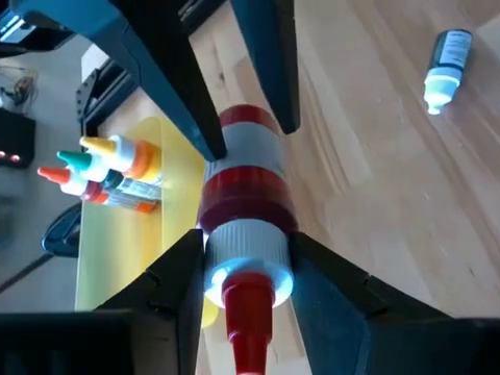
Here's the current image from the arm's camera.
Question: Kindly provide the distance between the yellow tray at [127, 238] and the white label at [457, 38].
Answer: about 33.0 cm

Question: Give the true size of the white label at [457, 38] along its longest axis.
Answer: about 2.0 cm

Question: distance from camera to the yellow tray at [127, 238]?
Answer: about 37.0 cm

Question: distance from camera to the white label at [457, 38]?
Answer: about 19.5 cm

